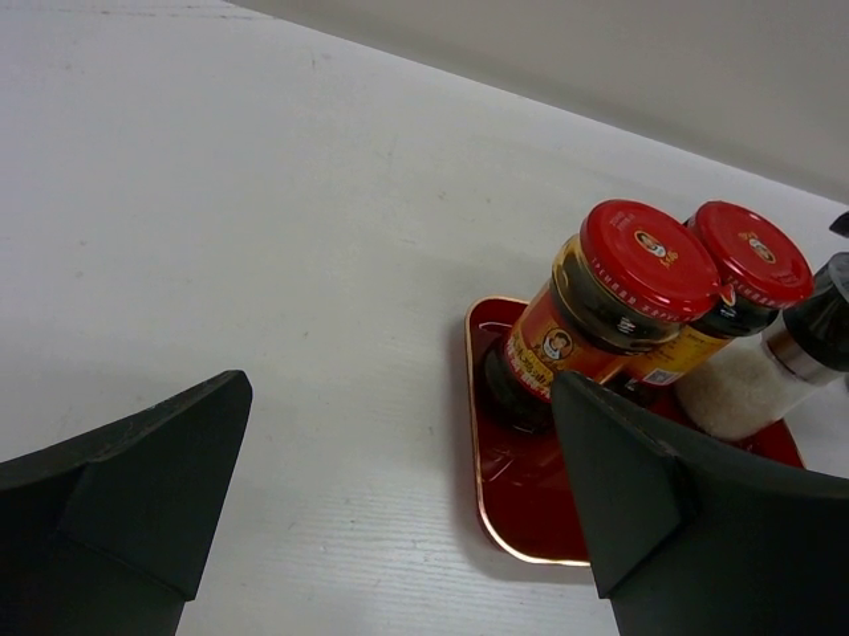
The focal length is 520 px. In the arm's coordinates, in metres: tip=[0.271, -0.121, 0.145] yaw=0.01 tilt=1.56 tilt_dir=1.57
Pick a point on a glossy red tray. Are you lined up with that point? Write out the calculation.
Glossy red tray: at (525, 506)
Where the gripper would land if lowered vertically: (316, 525)
Error right in the picture ~ 0.110 m
Error up in the picture ~ 0.017 m
Picture right, in the arm's axes = (cos(yaw), sin(yaw)) = (cos(0.01), sin(0.01)) = (1.000, 0.010)
Picture up, in the arm's axes = (-sin(yaw), cos(yaw)) = (-0.010, 1.000)
Move = error right * picture right + error up * picture up = 0.110 * (1.000, 0.010) + 0.017 * (-0.010, 1.000) = (0.110, 0.018) m
Target = tip + move = (0.271, -0.121) + (0.110, 0.018) = (0.381, -0.103) m
Distance to move = sqrt(0.110**2 + 0.018**2) = 0.111 m
Lined up (within 0.02 m)? 0.111 >= 0.02, so no
